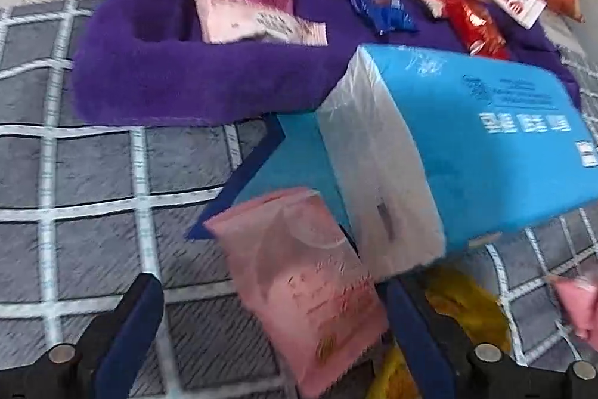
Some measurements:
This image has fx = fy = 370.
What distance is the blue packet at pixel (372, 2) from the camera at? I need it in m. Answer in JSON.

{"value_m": 0.206}

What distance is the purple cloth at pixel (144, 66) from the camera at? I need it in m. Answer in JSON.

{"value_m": 0.135}

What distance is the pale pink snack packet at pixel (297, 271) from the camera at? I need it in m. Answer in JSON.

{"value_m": 0.125}

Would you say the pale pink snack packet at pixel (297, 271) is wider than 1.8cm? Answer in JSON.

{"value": true}

